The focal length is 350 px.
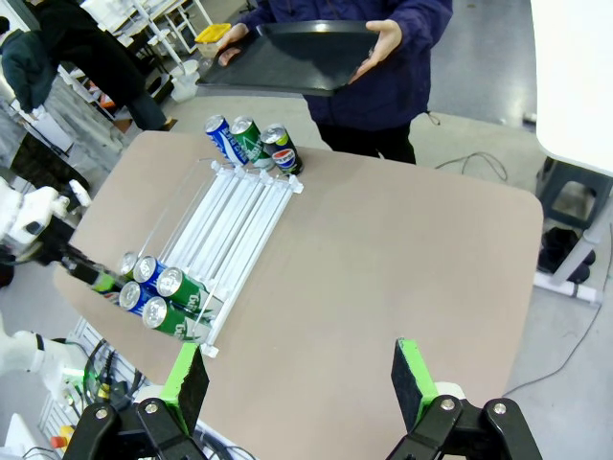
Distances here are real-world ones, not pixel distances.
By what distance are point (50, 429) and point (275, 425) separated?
36.48 inches

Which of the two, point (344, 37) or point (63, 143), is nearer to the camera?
point (344, 37)

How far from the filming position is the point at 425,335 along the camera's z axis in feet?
1.646

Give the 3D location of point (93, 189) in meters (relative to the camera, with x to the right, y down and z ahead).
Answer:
(-1.838, -0.423, 2.602)

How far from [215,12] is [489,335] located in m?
4.557

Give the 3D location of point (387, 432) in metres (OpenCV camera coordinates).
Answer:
(0.119, 0.286, 0.452)

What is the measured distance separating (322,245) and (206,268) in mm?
243

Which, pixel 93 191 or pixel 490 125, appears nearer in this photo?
pixel 490 125

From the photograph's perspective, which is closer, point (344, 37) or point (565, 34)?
point (344, 37)

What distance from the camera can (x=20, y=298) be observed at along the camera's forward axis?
2444 mm

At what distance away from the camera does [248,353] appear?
0.583m

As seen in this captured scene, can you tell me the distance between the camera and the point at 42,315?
217.9 cm

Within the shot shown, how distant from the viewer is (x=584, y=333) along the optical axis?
3.523 feet

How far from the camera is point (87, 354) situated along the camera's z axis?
2.878 ft

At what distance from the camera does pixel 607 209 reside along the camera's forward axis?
696 mm

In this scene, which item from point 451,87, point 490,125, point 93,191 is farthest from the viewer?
point 93,191

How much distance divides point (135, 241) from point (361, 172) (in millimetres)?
578

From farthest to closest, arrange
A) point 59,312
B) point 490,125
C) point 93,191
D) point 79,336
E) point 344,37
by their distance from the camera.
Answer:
1. point 93,191
2. point 59,312
3. point 490,125
4. point 79,336
5. point 344,37

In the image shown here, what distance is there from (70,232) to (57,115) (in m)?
1.917

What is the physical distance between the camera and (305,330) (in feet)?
1.873

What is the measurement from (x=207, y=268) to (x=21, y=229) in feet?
1.239

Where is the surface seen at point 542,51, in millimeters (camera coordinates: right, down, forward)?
(639, -508, 695)

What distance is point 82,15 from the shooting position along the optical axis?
1.552 metres
